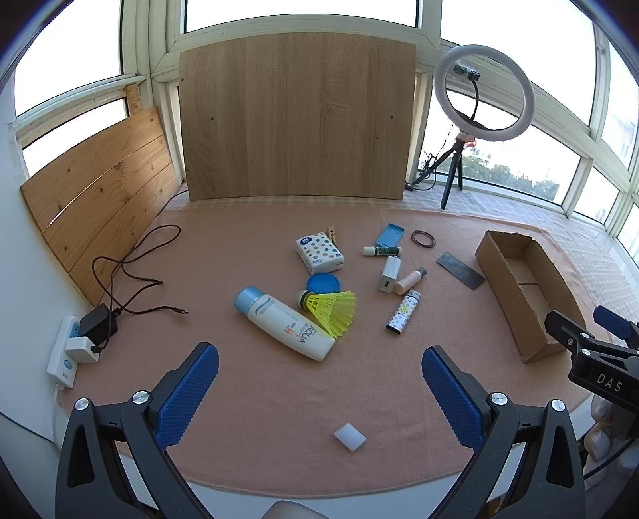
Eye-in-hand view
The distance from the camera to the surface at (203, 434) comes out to 21.9 cm.
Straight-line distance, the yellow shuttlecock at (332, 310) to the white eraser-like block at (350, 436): 15.5 cm.
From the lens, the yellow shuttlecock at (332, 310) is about 30.5 cm away.
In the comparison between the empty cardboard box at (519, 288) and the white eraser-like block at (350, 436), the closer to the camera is the white eraser-like block.
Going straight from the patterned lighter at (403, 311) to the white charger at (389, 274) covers 6.1 cm.
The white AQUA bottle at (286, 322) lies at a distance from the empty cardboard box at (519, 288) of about 36.8 cm.
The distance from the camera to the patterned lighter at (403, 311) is 34.0 cm.
